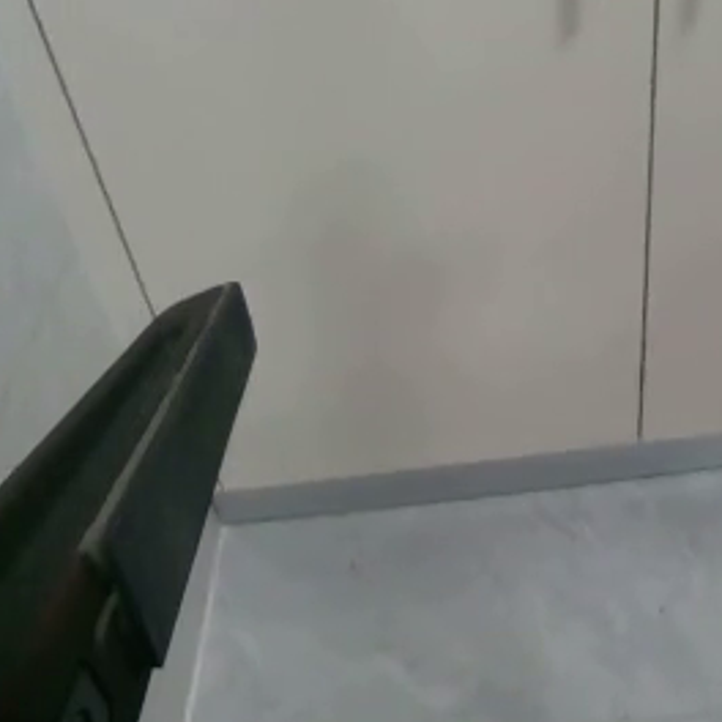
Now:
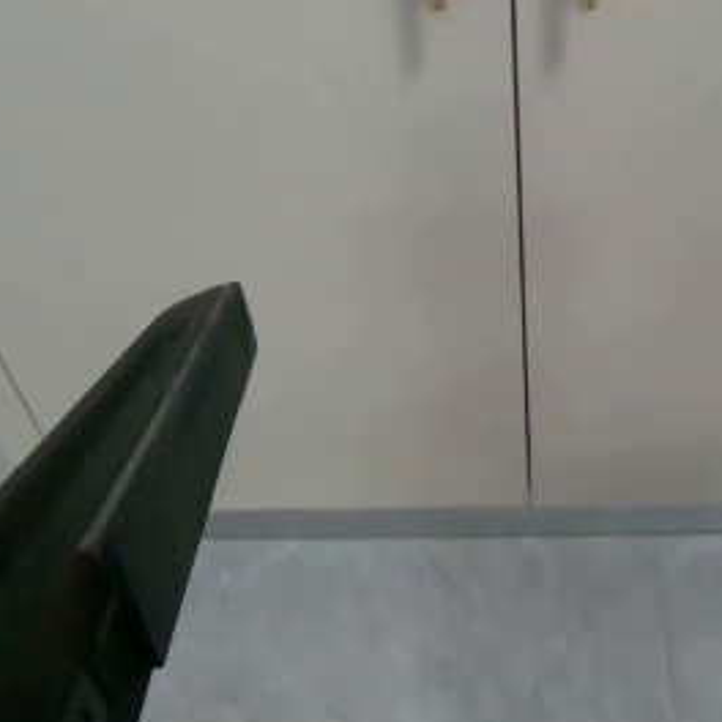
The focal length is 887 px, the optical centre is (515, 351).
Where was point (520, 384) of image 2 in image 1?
[640, 322]
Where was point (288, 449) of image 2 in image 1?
[424, 407]
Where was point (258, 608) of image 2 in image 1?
[388, 568]
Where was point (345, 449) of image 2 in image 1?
[477, 402]
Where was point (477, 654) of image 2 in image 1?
[602, 585]
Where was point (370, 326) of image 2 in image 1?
[511, 278]
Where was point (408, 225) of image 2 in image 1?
[554, 178]
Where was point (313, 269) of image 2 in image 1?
[465, 227]
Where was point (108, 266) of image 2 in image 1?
[277, 239]
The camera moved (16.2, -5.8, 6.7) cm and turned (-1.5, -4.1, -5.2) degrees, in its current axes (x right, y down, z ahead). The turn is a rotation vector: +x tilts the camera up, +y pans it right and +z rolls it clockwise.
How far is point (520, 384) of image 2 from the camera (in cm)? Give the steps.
Same point in image 1: (640, 322)
Lens distortion: small
Corrected for the turn = (640, 322) rotated by (1.5, 4.1, 5.2) degrees = (709, 313)
Disparity in x = 709 − 520 = 189 px
Pixels from centre = 709 − 515 = 194 px
Depth = (focal length × move right − pixels from centre × move ahead) / disparity = (887 × 16.2 − 194 × 6.7) / 189 = (14369.4 − 1299.8) / 189 = 13069.6 / 189 = 69.2 cm
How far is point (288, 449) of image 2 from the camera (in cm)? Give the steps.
Same point in image 1: (424, 407)
Lens distortion: small
Corrected for the turn = (424, 407) rotated by (1.5, 4.1, 5.2) degrees = (484, 378)
Disparity in x = 484 − 288 = 196 px
Pixels from centre = 484 − 515 = -31 px
Depth = (focal length × move right − pixels from centre × move ahead) / disparity = (887 × 16.2 − (-31) × 6.7) / 196 = (14369.4 − (-207.7)) / 196 = 14577.1 / 196 = 74.4 cm
